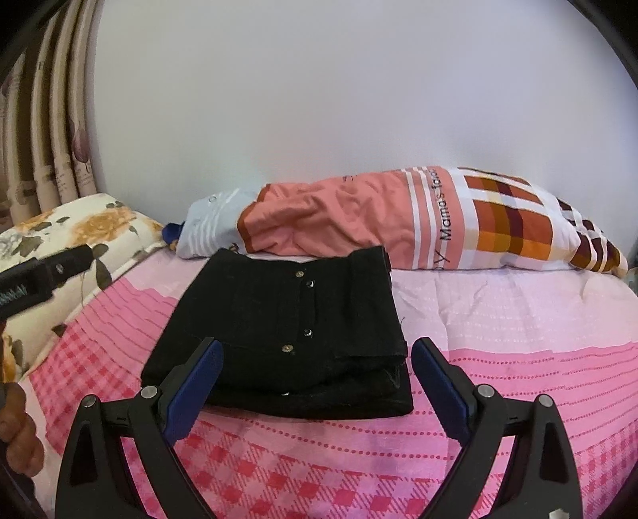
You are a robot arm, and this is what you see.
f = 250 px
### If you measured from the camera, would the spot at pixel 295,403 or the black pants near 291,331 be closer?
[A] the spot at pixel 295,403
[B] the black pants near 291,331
[A]

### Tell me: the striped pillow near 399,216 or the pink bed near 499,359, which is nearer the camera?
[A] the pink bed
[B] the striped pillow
[A]

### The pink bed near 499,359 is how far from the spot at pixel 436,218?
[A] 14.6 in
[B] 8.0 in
[B]

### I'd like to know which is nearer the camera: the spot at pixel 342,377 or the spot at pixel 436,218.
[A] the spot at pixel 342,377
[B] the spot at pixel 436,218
[A]

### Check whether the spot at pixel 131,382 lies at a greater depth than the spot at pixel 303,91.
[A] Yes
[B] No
[B]

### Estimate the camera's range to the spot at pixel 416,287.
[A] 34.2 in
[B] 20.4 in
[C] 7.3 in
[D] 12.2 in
[D]

